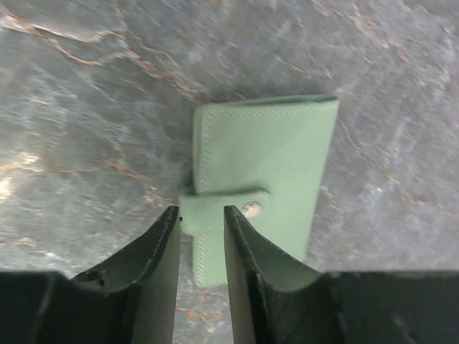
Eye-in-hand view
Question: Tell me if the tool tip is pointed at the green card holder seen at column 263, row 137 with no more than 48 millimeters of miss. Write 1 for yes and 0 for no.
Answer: 1

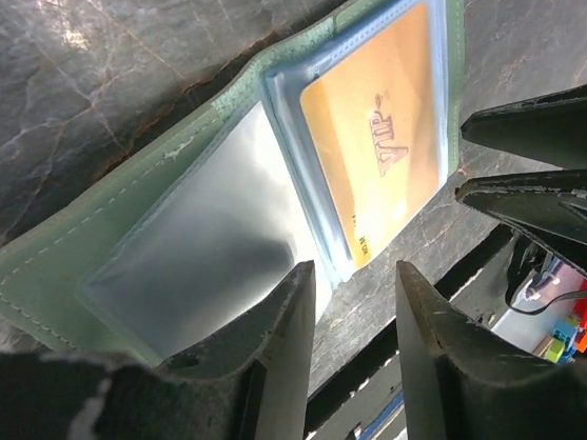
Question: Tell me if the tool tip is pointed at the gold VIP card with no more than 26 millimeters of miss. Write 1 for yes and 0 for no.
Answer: 0

